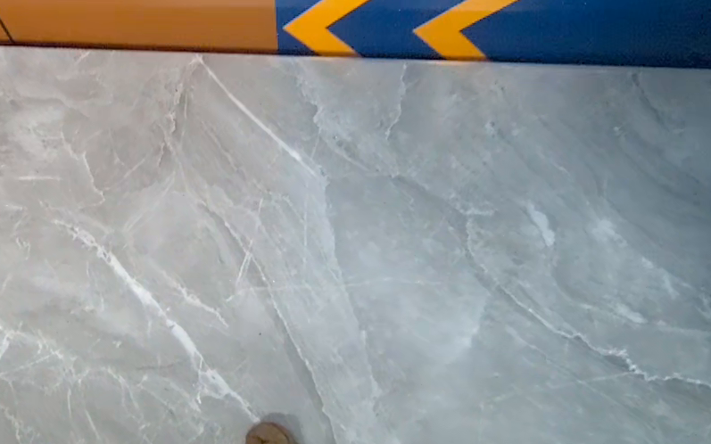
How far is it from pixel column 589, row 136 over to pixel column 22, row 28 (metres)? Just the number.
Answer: 0.377
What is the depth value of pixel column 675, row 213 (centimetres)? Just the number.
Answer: 37.0
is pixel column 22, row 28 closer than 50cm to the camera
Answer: Yes.
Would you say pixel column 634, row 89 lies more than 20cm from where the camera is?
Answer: Yes.
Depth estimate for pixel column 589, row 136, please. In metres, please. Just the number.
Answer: 0.385
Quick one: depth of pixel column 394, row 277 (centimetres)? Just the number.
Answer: 34.2
